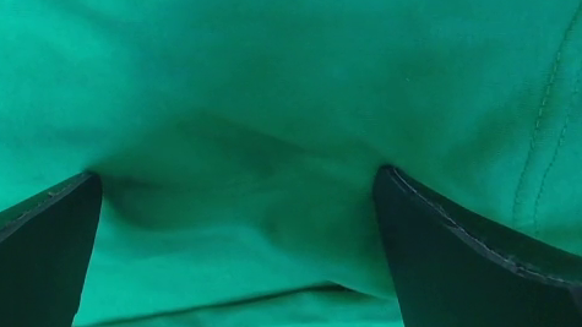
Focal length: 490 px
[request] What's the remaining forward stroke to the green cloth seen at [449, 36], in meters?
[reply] 0.019 m
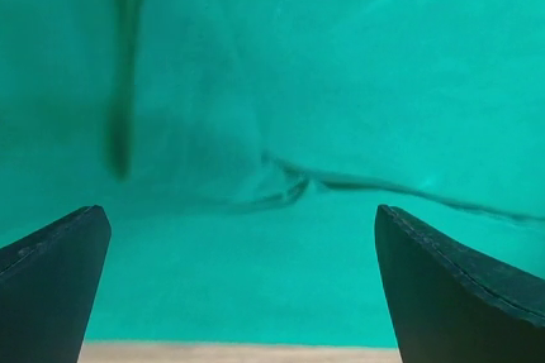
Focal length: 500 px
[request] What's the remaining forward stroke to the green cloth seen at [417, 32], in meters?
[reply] 0.104 m
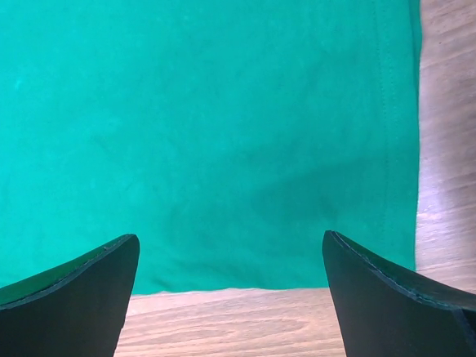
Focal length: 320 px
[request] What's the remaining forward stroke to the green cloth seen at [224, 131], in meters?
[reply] 0.115 m
